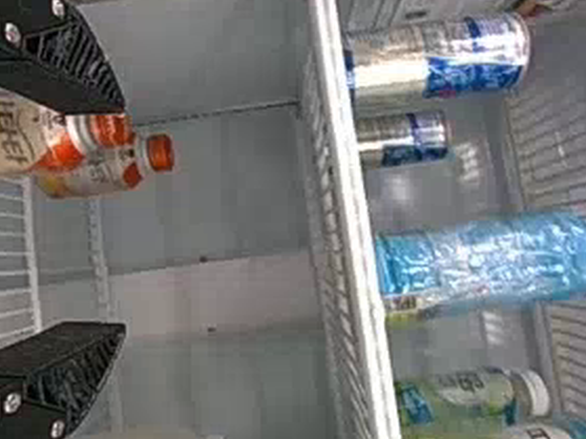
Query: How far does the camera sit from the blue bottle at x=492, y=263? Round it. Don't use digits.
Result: thirty centimetres
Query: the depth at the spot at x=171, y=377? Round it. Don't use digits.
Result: sixty centimetres
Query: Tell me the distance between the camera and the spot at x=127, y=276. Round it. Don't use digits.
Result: fifty-nine centimetres
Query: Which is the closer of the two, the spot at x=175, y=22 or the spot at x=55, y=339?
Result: the spot at x=55, y=339
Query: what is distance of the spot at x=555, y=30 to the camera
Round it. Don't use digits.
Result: fifty centimetres
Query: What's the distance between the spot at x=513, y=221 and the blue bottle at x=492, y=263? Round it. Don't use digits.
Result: four centimetres
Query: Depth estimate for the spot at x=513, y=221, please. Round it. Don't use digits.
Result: thirty-two centimetres
